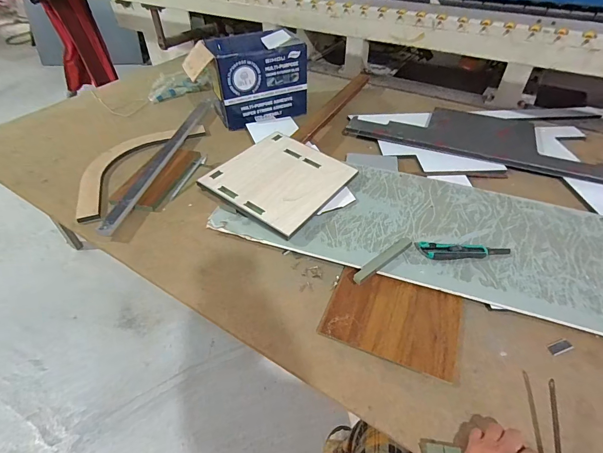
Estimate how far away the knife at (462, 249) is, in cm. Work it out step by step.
Opposite edges: (416, 248), (510, 254)
Actual span across the line of sight ≈ 19.8 cm
Span in pixels = √((510 - 416)² + (254 - 248)²) = 94 px
Focal length ≈ 340 px
Distance = focal length × actual span / span in pixels = 340 × 19.8 / 94 = 71.6 cm
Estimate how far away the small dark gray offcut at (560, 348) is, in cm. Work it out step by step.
Opposite edges: (549, 352), (571, 343)
Actual span across the line of sight ≈ 4.2 cm
Span in pixels = √((571 - 549)² + (352 - 343)²) = 24 px
Distance = focal length × actual span / span in pixels = 340 × 4.2 / 24 = 59.5 cm
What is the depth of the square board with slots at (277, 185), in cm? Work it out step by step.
Opposite edges: (196, 181), (357, 171)
Actual span across the line of sight ≈ 40.9 cm
Span in pixels = √((357 - 196)² + (181 - 171)²) = 161 px
Distance = focal length × actual span / span in pixels = 340 × 40.9 / 161 = 86.4 cm
